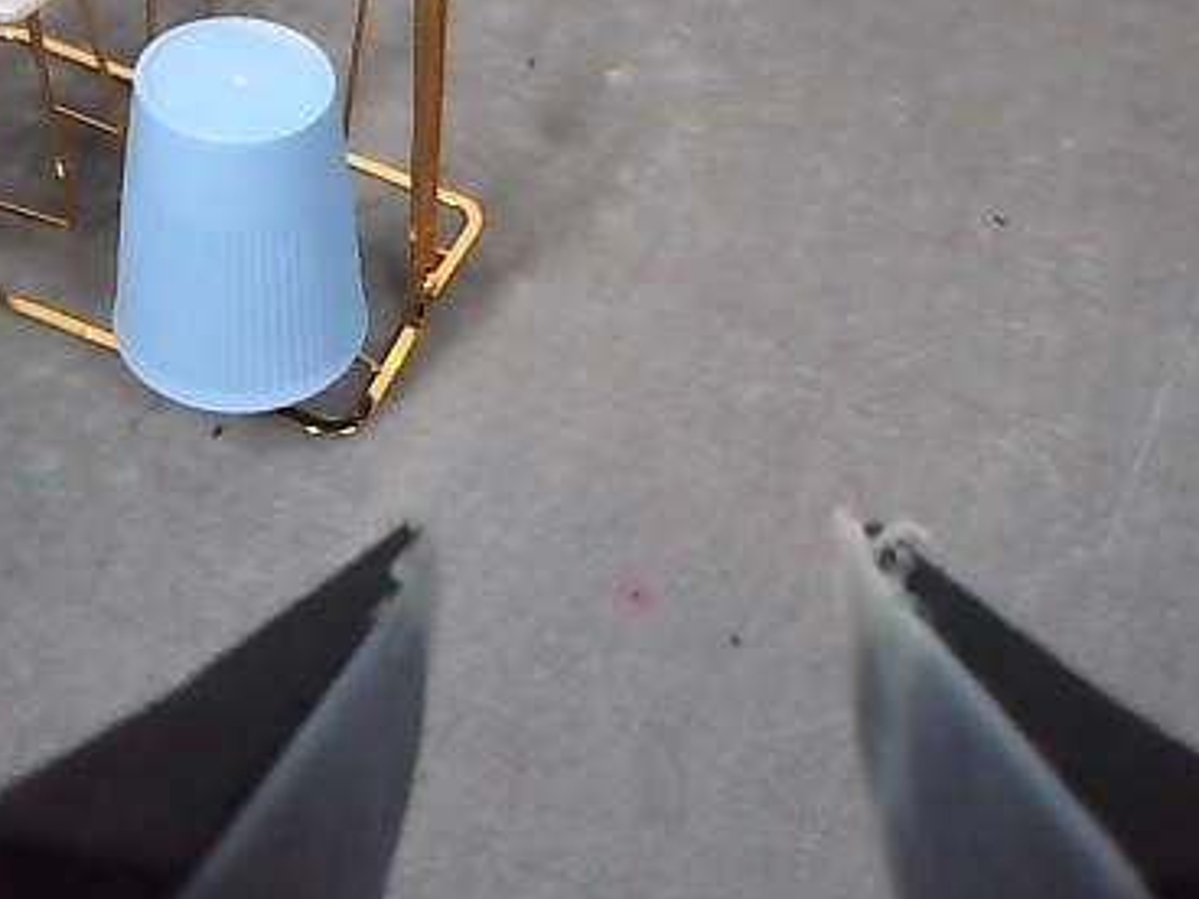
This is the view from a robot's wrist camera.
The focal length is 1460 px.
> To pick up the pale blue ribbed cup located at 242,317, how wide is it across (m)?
~0.067 metres.
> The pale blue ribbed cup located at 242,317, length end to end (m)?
~0.123 metres.
